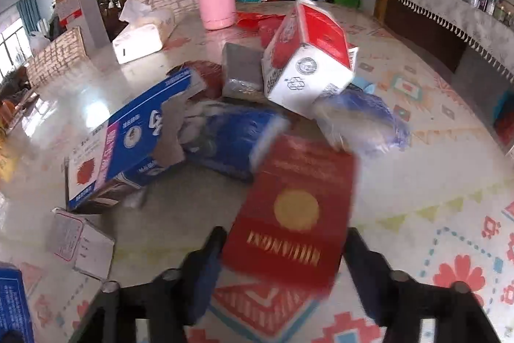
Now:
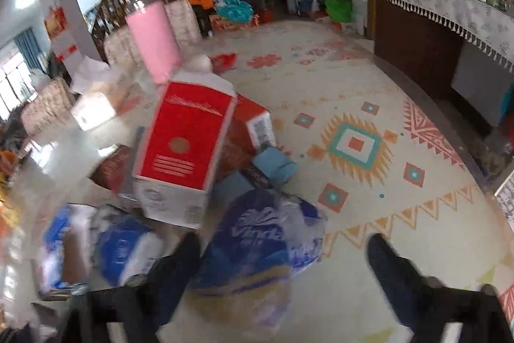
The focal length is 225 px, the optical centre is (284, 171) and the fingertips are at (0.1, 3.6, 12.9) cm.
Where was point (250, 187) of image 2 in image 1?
[351, 92]
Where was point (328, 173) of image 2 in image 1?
[394, 99]
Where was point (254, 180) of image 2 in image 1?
[352, 89]
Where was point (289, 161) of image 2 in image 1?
[370, 83]
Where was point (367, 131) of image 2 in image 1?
[412, 82]
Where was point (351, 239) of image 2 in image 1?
[420, 138]
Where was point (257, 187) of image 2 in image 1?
[357, 91]
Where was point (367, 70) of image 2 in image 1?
[401, 46]
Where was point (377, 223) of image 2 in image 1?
[434, 132]
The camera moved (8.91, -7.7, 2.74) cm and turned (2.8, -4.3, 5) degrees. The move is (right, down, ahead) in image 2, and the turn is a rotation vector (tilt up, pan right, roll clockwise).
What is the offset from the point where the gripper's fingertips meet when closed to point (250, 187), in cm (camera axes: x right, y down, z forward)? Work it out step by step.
Match in image 1: (351, 92)
Lens distortion: small
With the camera's turn undone = (351, 92) rotated by (-2.8, 4.3, -5) degrees = (362, 96)
Shift in x = 362 - 250 = 112 px
Pixels from centre = 362 - 284 = 78 px
Depth = (focal length * move right - pixels from centre * move ahead) / shift = (225 * 8.91 - 78 * 2.74) / 112 = (2004.75 - 213.72) / 112 = 1791.03 / 112 = 16.0 cm
Right of the camera = (x - centre x) * depth / focal length = (250 - 284) * 16.0 / 225 = -2.4 cm
Down from the camera = (y - centre y) * depth / focal length = (187 - 171) * 16.0 / 225 = 1.1 cm
From the fingertips = (right, down, depth) - fingertips = (-2.4, 1.1, 16.0) - (0.1, 3.6, 12.9) = (-2.5, -2.5, 3.1) cm
Between the fingers? no
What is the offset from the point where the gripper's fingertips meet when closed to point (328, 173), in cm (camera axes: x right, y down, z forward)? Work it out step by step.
Match in image 1: (394, 99)
Lens distortion: too large to triangulate
Estimated depth: about 17.3 cm
Right of the camera = (x - centre x) * depth / focal length = (328 - 284) * 17.3 / 225 = 3.4 cm
Down from the camera = (y - centre y) * depth / focal length = (173 - 171) * 17.3 / 225 = 0.2 cm
From the fingertips = (right, down, depth) - fingertips = (3.4, 0.2, 17.3) - (0.1, 3.6, 12.9) = (3.3, -3.4, 4.4) cm
Between the fingers? no
